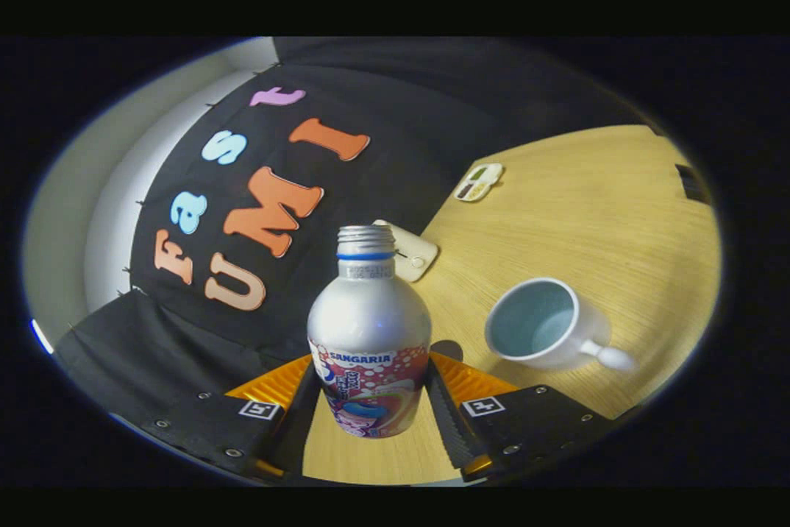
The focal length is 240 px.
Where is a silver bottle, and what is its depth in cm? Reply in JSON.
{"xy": [368, 321], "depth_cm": 9.7}
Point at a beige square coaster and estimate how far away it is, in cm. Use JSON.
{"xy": [415, 255], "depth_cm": 45.3}
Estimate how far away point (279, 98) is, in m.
0.514
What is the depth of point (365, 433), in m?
0.110
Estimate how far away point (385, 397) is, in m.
0.102
